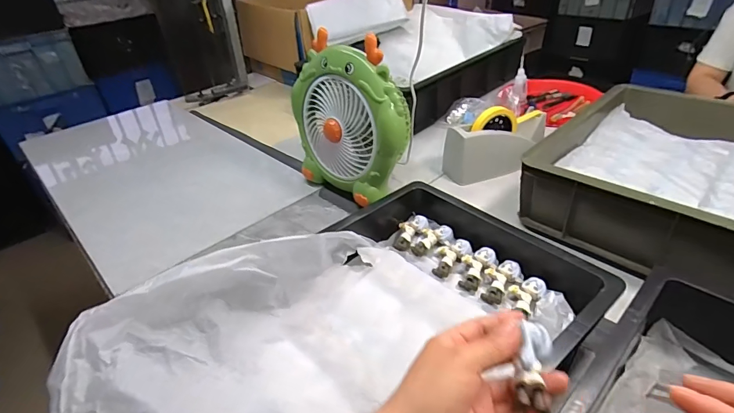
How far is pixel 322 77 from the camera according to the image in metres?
0.641

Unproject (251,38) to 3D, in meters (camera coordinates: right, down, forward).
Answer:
(-0.347, -0.506, 1.211)

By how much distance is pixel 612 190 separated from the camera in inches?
20.52

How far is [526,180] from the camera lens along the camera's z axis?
59.6cm

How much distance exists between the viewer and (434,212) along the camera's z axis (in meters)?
0.585

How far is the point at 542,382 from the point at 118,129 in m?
2.580

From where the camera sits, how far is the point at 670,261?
0.497 m

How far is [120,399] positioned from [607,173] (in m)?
0.674

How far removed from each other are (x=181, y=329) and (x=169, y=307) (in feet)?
0.083

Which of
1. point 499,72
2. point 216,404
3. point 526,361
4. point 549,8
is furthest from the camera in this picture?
point 549,8

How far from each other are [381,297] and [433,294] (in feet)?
0.206

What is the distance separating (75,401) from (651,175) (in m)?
0.761

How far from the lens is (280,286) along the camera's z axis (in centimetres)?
44.8

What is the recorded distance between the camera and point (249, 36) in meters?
1.209

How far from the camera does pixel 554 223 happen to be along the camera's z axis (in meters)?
0.594

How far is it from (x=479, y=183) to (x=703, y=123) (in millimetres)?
420

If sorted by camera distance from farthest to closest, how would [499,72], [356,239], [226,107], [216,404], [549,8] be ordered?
[549,8], [226,107], [499,72], [356,239], [216,404]

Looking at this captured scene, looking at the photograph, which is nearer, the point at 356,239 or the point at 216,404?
the point at 216,404

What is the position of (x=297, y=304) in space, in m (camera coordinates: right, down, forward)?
(-0.081, 0.115, 0.472)

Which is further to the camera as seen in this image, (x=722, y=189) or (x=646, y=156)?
(x=646, y=156)

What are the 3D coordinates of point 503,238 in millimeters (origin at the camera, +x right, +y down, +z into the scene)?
(184, 43, 541)

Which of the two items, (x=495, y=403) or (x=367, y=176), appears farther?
(x=367, y=176)

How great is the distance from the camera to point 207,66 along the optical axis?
74.12 inches
